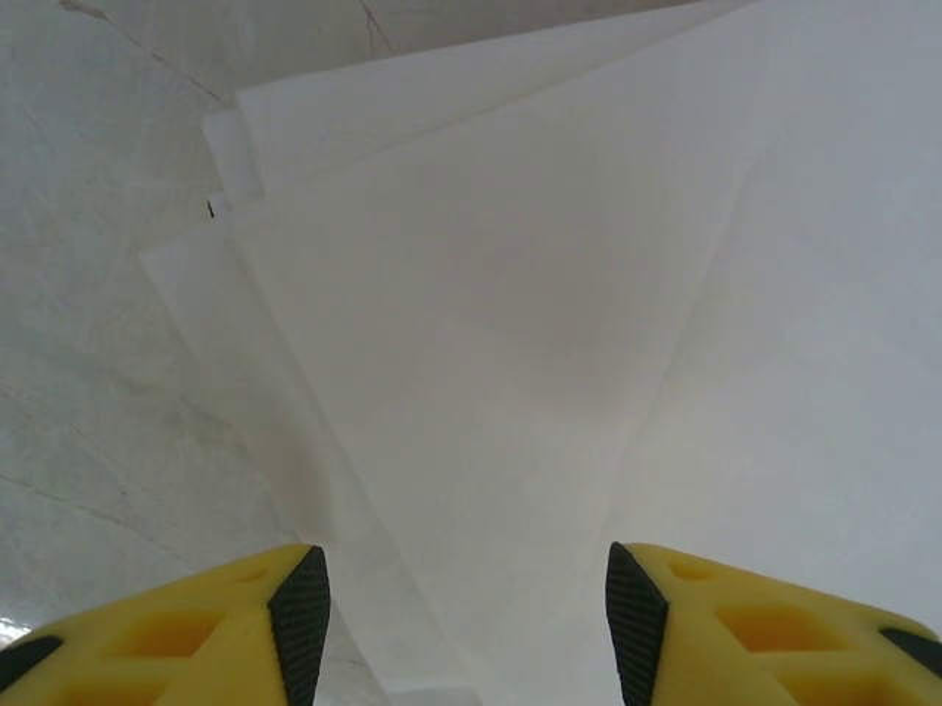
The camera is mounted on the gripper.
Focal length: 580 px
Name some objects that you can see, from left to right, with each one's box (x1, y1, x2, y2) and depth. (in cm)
white paper sheet: [144, 0, 743, 706], 8.5 cm
white paper sheet: [205, 0, 751, 204], 8.8 cm
white paper sheet: [236, 7, 765, 705], 9.5 cm
white paper sheet: [606, 1, 942, 630], 13.0 cm

